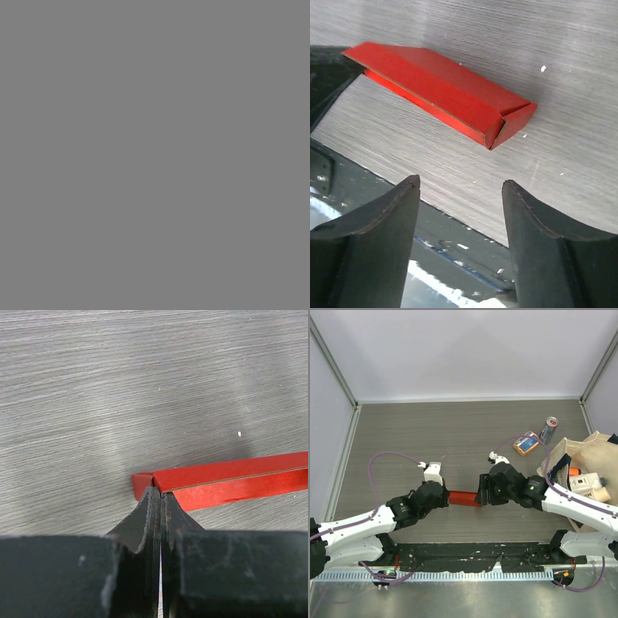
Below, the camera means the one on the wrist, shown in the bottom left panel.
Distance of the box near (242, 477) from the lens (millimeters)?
148 millimeters
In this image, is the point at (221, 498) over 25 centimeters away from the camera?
No
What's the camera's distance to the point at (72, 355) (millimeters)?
225 millimeters
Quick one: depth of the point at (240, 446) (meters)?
0.261 meters
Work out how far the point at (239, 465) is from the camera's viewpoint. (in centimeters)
16.1 centimeters
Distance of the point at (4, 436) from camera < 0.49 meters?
Yes
